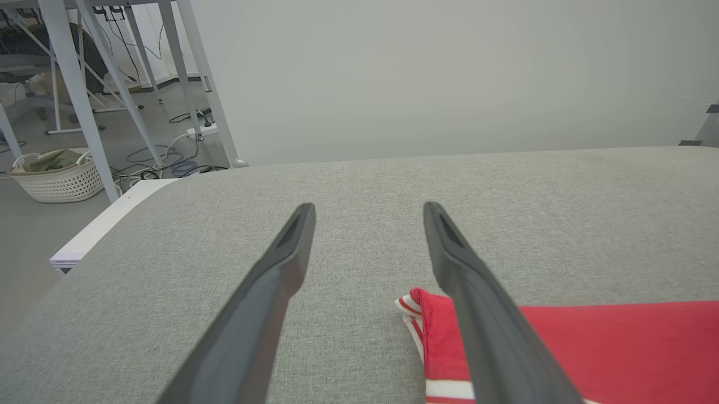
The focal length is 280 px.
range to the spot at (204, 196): 38.6cm
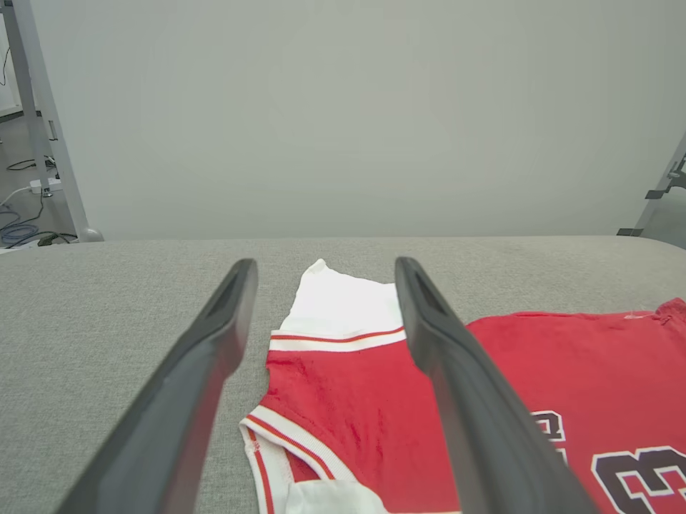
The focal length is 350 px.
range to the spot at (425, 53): 57.0cm
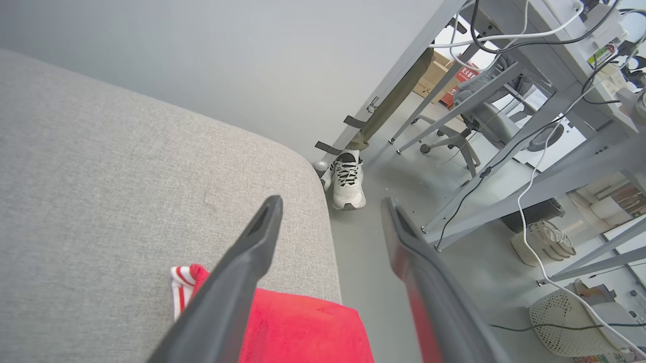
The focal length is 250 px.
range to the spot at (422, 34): 42.3cm
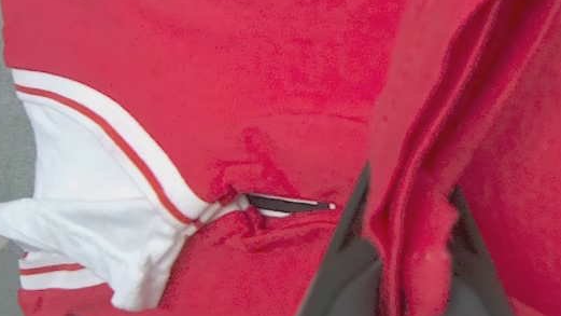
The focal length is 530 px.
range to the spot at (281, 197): 20.7cm
